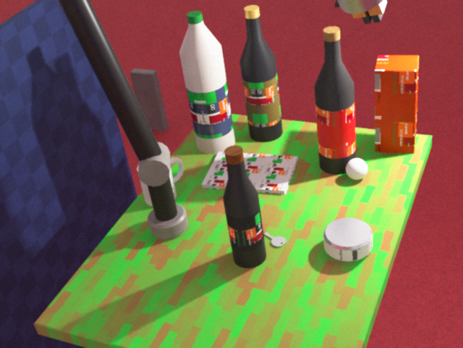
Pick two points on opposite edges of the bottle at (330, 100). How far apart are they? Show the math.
True span ~ 7.3 cm
Edge pixels: (315, 101), (354, 99)
Apparent span = sqrt((354 - 315)**2 + (101 - 99)**2) = 39 px
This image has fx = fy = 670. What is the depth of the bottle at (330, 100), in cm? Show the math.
Depth = focal length * true span / apparent span = 670 * 7.3 / 39 = 125.4 cm
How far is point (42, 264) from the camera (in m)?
1.608
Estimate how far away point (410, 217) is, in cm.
249.1
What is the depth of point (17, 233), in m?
1.510
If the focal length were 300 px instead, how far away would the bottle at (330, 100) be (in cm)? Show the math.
Depth = focal length * true span / apparent span = 300 * 7.3 / 39 = 56.2 cm
